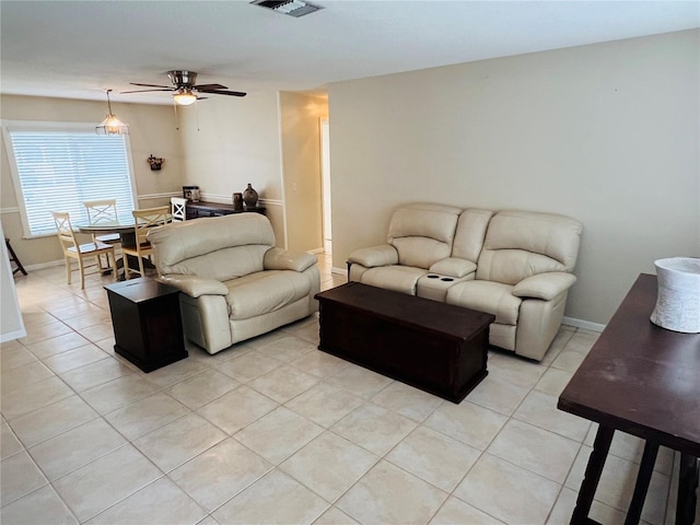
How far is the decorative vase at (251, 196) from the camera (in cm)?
614.6
